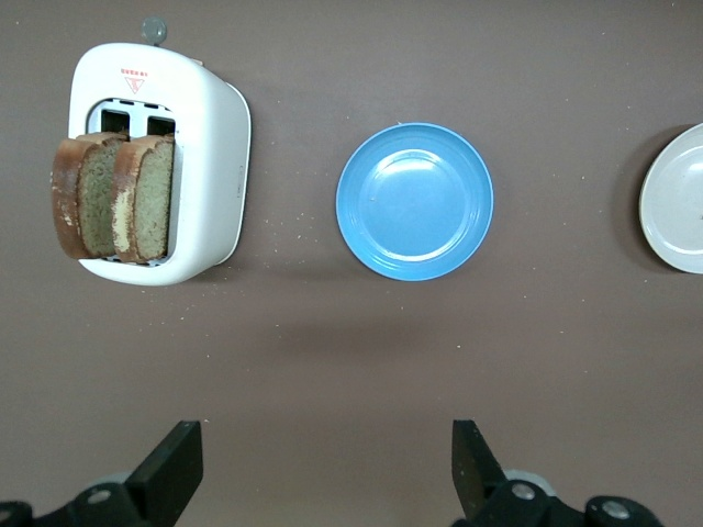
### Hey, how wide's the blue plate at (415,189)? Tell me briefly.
My estimate is 197 millimeters.

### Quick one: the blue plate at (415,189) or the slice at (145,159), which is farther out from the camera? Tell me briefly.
The blue plate is more distant.

